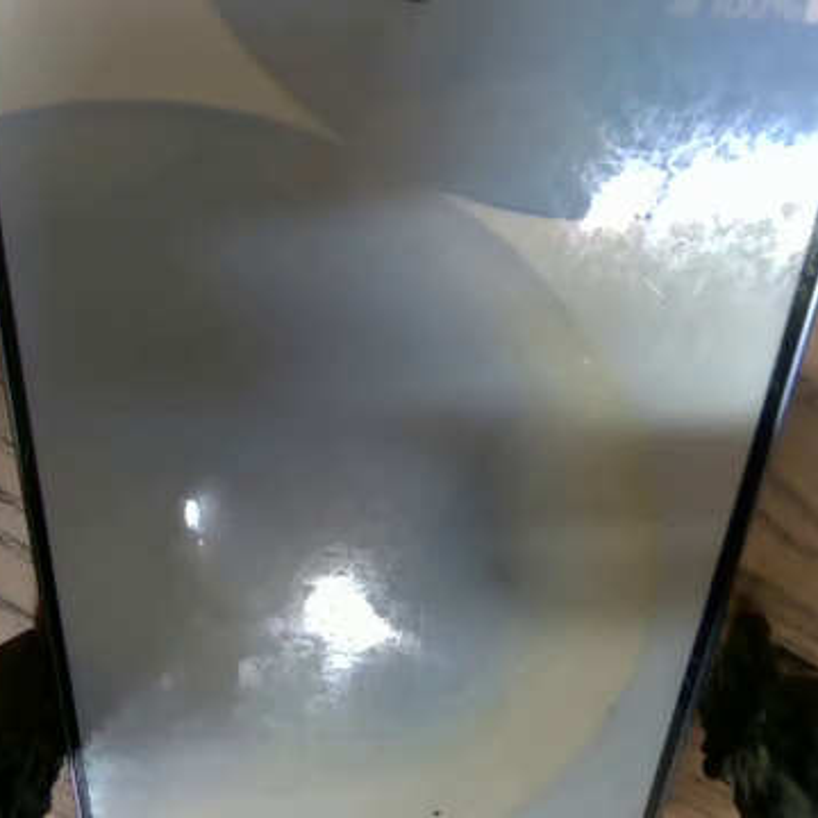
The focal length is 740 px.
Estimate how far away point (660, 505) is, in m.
0.081
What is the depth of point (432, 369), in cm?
7.5
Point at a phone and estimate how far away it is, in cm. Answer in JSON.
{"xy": [403, 341], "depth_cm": 7.4}
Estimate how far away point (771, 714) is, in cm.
8.4
